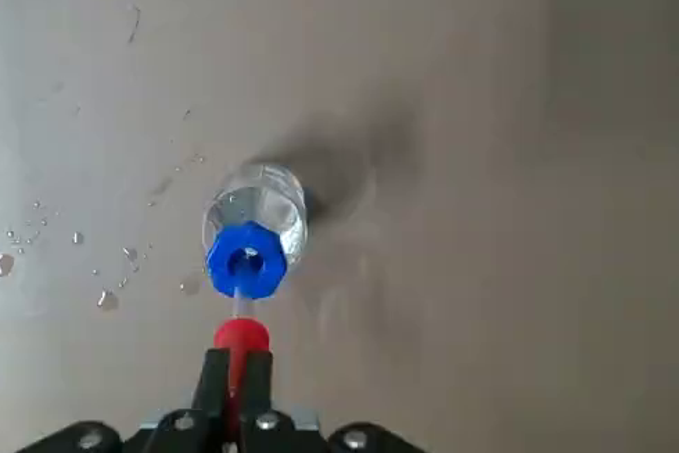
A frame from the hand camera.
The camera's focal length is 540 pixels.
How wide does the hand have to open to take the blue cap? Tell me briefly.
3.5 cm wide.
Find the depth of the blue cap. Tell me briefly.
Estimated at 24.6 cm.
